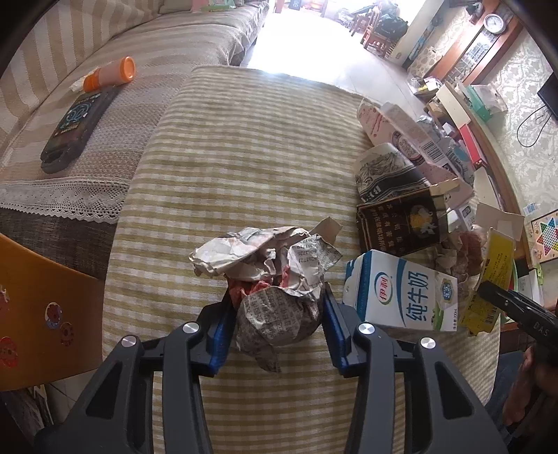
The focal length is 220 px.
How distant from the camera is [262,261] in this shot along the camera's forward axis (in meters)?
0.105

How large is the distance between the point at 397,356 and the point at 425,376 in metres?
0.017

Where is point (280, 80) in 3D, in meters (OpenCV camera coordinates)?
(0.001, -0.216, 0.242)

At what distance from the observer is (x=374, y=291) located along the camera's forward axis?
0.408ft

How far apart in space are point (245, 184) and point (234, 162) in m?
0.025

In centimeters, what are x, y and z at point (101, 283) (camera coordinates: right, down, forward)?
(-20.8, 5.7, 18.2)

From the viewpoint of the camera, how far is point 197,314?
0.427 ft

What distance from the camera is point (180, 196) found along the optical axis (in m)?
0.155

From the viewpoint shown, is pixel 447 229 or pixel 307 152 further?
pixel 307 152

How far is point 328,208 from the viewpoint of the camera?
18.2 cm

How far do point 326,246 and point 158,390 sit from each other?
0.149 metres

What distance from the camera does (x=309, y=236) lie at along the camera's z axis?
0.111m

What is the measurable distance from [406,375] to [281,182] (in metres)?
0.164

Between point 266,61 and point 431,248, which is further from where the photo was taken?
point 266,61

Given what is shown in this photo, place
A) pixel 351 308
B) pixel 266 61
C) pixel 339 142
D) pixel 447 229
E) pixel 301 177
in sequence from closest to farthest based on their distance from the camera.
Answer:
pixel 351 308 → pixel 447 229 → pixel 301 177 → pixel 339 142 → pixel 266 61

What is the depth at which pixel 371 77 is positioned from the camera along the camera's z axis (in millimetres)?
1334

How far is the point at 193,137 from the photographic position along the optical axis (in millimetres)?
178

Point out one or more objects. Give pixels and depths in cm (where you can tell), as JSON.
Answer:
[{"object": "green-and-white striped cloth", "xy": [251, 156], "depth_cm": 18.3}, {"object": "round clock", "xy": [494, 23]}]
